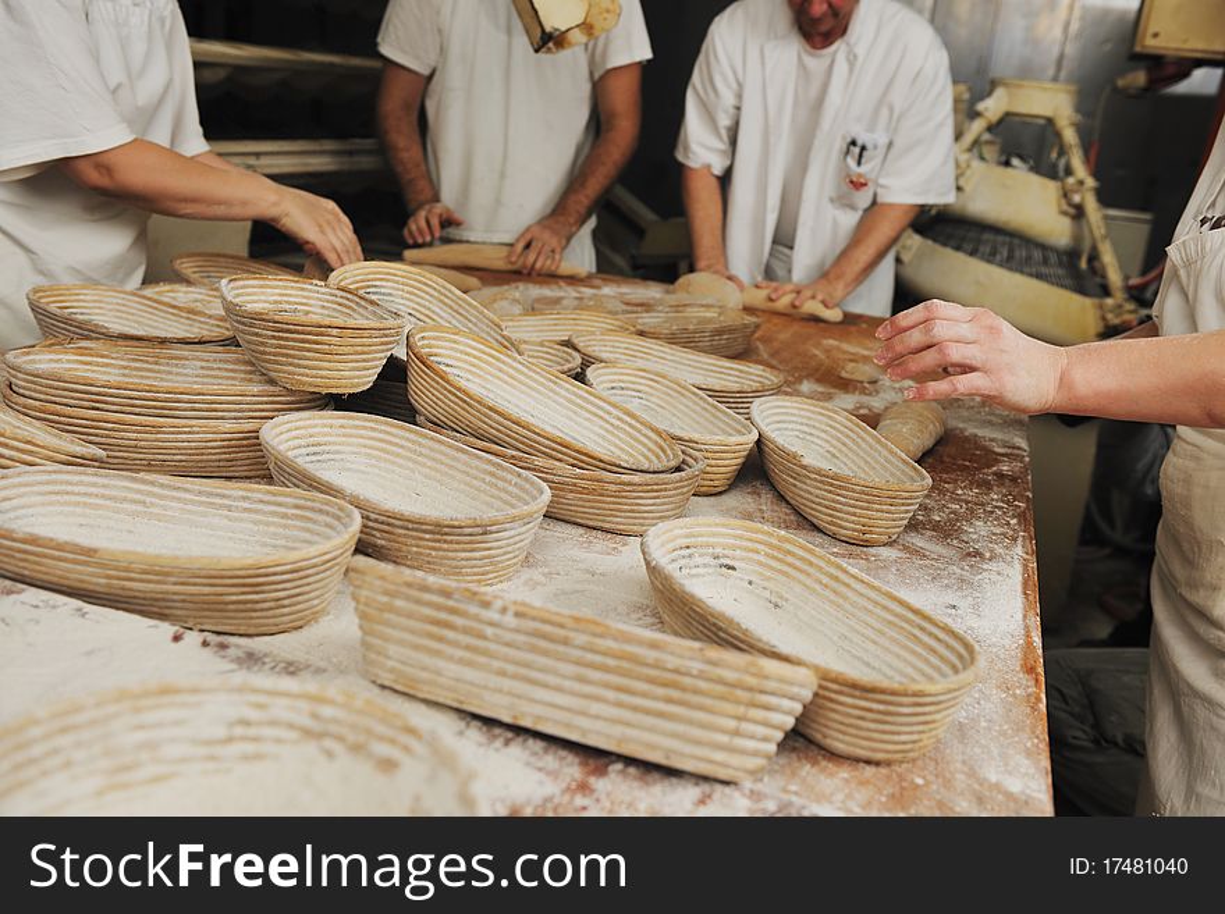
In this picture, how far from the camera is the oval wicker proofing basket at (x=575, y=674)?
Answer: Approximately 4.2 feet.
